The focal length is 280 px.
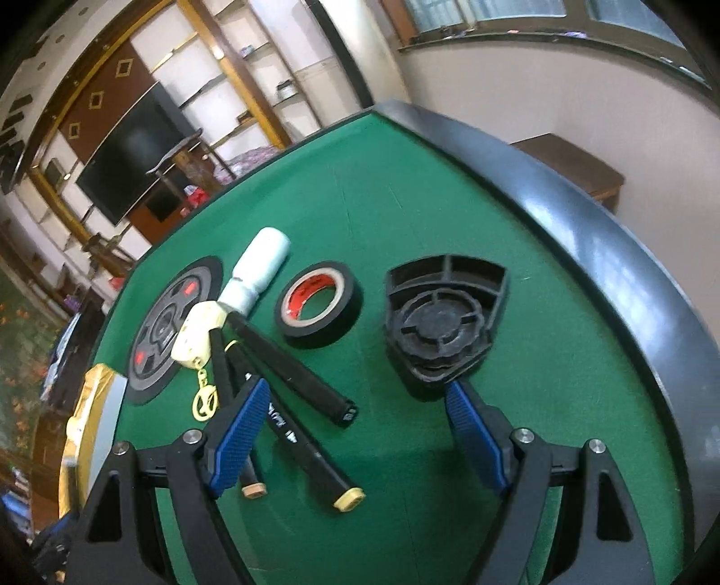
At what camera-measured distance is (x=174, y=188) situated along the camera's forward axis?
117.0 cm

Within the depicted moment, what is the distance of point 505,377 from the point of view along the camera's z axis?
11.2cm

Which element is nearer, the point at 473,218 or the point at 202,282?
the point at 473,218

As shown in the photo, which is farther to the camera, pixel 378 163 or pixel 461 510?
pixel 378 163

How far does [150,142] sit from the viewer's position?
140.0cm

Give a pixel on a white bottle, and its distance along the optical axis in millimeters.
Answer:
(259, 270), 212 millimeters

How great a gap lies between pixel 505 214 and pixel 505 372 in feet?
0.38

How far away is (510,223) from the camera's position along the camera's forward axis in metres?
0.16

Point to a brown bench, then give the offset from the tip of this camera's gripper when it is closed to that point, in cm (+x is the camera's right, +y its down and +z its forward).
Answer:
(572,167), offset (61.2, -42.7, 41.7)

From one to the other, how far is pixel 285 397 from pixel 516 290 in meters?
0.15

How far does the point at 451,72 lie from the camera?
3.288ft

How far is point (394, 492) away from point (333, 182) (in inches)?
12.47

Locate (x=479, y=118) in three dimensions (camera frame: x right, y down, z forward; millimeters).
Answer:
(601, -921, 1059)

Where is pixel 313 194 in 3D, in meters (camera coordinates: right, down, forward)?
(-0.054, -0.131, 0.315)

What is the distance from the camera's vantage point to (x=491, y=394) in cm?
11.0

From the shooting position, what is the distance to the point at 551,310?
118mm

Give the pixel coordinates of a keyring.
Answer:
[198,333]

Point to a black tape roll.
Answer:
(320, 311)

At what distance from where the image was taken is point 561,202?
0.475 feet

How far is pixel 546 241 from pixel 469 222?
0.193ft
